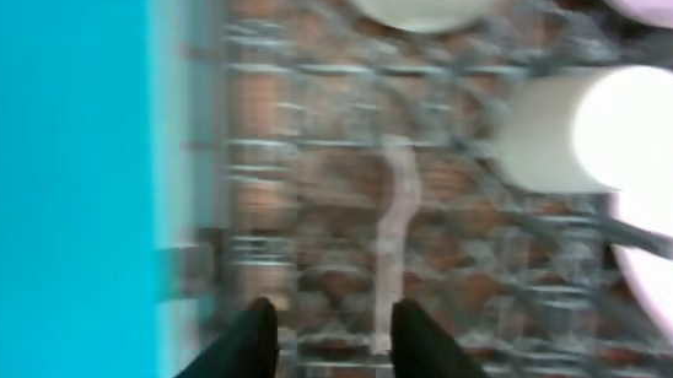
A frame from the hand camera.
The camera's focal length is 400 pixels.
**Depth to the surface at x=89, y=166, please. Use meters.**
I'd say 0.317 meters.

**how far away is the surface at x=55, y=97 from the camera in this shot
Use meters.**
That's 0.311 meters.

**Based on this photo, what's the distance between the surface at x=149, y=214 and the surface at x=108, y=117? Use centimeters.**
Estimated: 8.3 centimeters.

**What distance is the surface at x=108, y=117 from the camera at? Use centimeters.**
Its depth is about 31.0 centimeters.

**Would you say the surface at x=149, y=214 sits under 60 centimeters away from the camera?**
yes

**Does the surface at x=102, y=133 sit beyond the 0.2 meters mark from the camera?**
yes

